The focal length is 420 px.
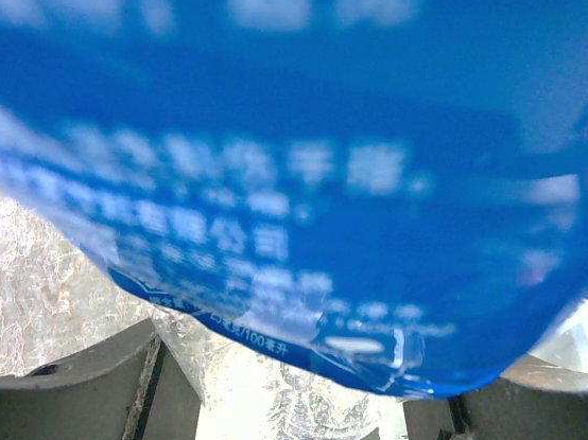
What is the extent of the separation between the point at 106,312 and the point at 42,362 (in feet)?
0.253

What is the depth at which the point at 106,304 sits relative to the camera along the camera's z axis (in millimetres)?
479

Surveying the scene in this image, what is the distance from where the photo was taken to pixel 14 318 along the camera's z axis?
0.450 metres

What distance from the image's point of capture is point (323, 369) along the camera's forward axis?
0.187 ft

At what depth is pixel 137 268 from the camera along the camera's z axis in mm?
62

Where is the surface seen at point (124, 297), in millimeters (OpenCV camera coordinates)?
(-198, 91, 488)

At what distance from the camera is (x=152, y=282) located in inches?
2.43

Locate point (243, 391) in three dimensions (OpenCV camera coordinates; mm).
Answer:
(-10, 33, 79)

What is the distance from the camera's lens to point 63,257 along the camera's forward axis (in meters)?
0.498

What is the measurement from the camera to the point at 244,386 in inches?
3.09

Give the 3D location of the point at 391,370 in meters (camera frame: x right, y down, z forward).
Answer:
(0.013, 0.021, 0.056)

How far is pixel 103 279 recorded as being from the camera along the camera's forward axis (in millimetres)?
494

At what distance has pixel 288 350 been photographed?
5.7cm
